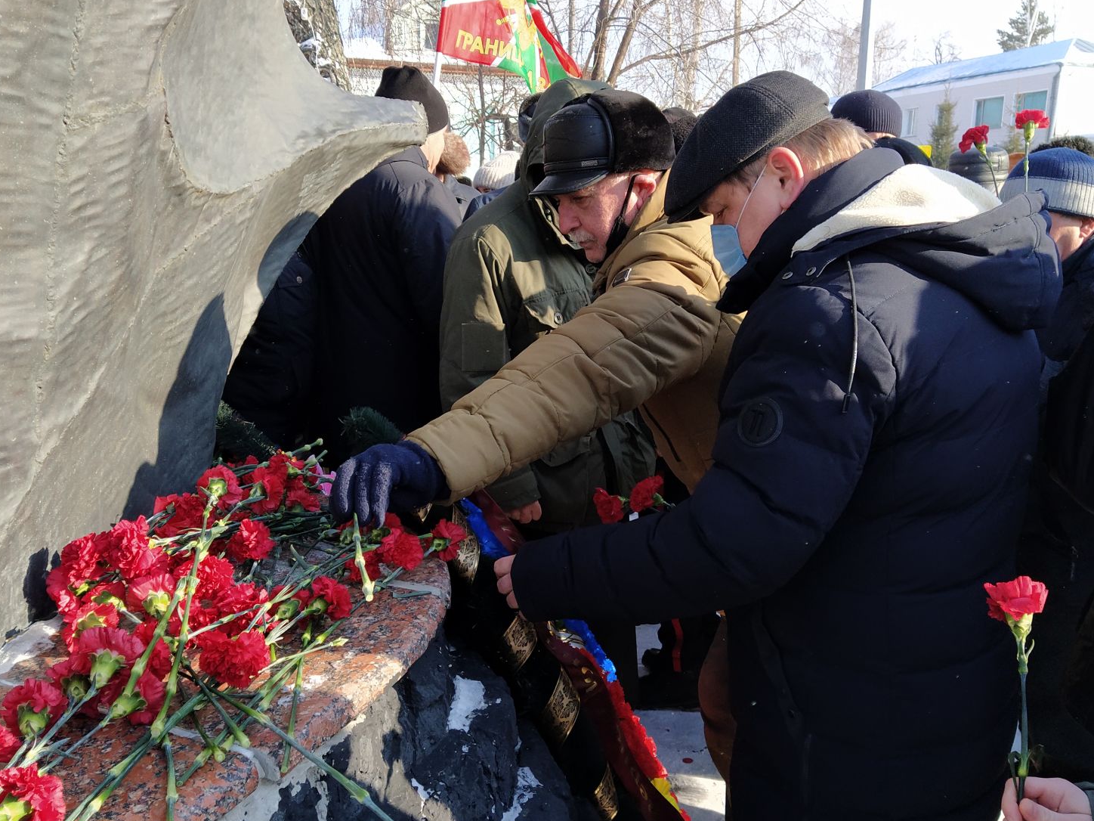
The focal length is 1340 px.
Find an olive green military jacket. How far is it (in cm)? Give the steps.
Location: (520, 310)
Opposite edges: (542, 97), (563, 528)
Span in the image = √((563 - 542)² + (528 - 97)²) = 432 px
Physical span ≈ 76.8 cm
Depth = focal length × physical span / span in the image = 1340 × 76.8 / 432 = 238.2 cm
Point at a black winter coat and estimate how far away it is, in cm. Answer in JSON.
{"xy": [857, 521], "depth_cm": 159.1}
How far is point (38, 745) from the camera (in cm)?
134.8
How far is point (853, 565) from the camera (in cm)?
159.9
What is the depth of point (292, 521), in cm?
183.1
